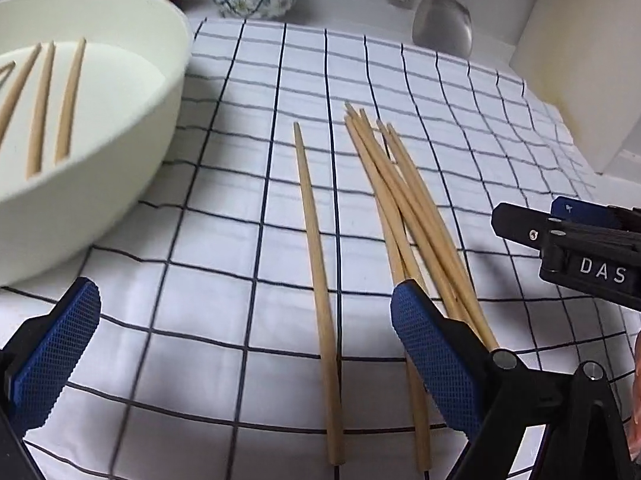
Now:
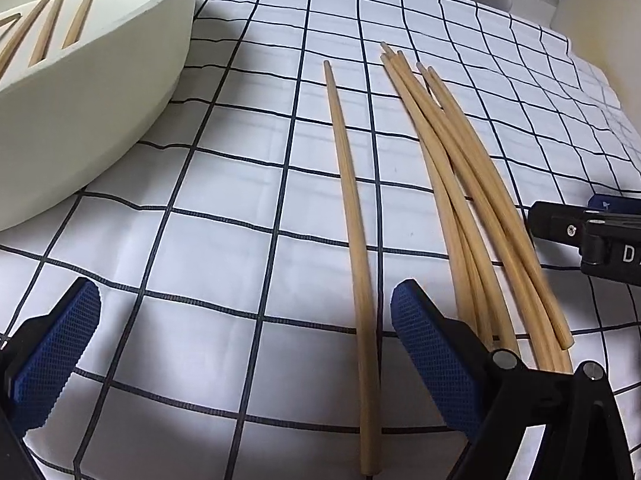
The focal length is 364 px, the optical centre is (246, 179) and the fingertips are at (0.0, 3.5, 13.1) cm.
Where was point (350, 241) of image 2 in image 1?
[315, 286]
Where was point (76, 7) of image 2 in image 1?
[69, 60]
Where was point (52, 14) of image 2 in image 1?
[47, 65]
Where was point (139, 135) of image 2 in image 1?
[139, 196]
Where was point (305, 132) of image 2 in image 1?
[277, 192]
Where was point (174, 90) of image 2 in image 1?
[166, 153]
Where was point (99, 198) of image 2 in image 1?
[108, 252]
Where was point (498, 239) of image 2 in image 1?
[439, 278]
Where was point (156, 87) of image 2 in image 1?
[155, 154]
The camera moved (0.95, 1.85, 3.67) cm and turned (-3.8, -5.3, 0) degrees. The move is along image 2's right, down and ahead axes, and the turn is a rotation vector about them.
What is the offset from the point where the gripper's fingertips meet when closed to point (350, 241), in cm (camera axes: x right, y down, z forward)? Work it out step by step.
Match in image 1: (315, 286)
Lens distortion: too large to triangulate
Depth by eye ~ 15.1 cm
Right of the camera ~ 4.5 cm
Down from the camera ~ 2.7 cm
Offset = (right, down, depth) - fingertips = (4.5, 2.7, 15.1) - (0.0, 3.5, 13.1) = (4.5, -0.8, 2.0) cm
Between the fingers? no
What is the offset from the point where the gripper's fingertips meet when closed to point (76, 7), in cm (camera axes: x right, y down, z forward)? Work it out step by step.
Match in image 1: (69, 60)
Lens distortion: too large to triangulate
Depth by eye ~ 25.4 cm
Right of the camera ~ -14.1 cm
Down from the camera ~ -14.3 cm
Offset = (right, down, depth) - fingertips = (-14.1, -14.3, 25.4) - (0.0, 3.5, 13.1) = (-14.1, -17.8, 12.3) cm
Between the fingers? no
